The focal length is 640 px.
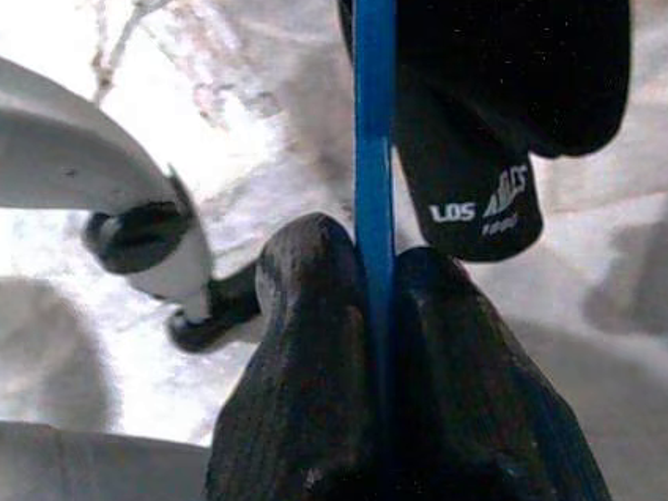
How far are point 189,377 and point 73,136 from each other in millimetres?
477

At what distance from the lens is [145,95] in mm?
1037

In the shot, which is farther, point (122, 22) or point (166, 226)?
point (122, 22)

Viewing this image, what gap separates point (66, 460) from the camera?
0.951ft

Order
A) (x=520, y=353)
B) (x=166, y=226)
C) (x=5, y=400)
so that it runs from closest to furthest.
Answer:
1. (x=520, y=353)
2. (x=166, y=226)
3. (x=5, y=400)

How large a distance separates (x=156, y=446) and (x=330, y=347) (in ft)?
1.032

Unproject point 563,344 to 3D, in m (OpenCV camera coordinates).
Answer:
(0.265, 0.109, 0.742)

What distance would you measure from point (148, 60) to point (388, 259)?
1.079m

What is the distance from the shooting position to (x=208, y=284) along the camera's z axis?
0.754 m

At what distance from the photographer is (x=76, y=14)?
1.154 meters

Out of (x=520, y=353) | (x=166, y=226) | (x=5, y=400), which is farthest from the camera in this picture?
(x=5, y=400)

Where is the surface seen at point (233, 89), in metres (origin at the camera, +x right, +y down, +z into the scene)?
(-0.157, -0.252, 0.998)

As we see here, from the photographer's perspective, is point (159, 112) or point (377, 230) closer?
point (377, 230)

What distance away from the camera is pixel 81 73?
109.2cm

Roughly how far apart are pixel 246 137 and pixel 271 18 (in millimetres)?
226

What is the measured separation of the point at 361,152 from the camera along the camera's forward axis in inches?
3.55

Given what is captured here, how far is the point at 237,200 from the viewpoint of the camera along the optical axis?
35.94 inches

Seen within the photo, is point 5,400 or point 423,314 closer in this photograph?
point 423,314

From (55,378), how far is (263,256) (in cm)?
89.0

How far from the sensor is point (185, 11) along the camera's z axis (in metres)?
1.092

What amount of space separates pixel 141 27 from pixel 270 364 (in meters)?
1.155

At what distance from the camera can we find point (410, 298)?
78 mm

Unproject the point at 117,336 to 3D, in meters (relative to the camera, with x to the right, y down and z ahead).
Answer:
(-0.302, 0.119, 0.883)
